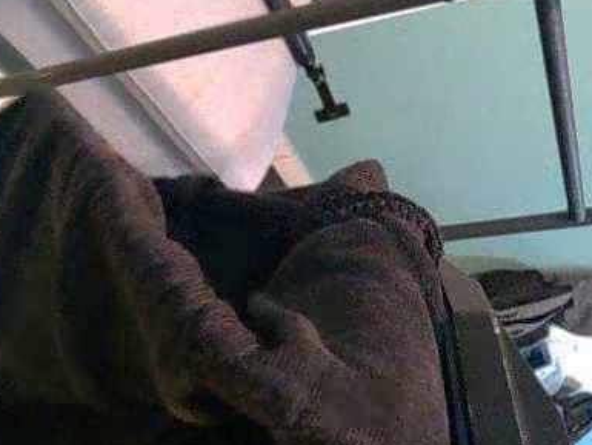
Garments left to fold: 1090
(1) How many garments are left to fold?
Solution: There are 1090 garments left to fold.
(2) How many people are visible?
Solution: None
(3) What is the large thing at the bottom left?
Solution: Dark brown cloth
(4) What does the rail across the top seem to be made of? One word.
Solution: Metal
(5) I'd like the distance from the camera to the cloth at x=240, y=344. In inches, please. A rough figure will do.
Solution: 3 inches.
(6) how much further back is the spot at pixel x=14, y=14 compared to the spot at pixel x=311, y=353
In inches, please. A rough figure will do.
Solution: 27 inches.
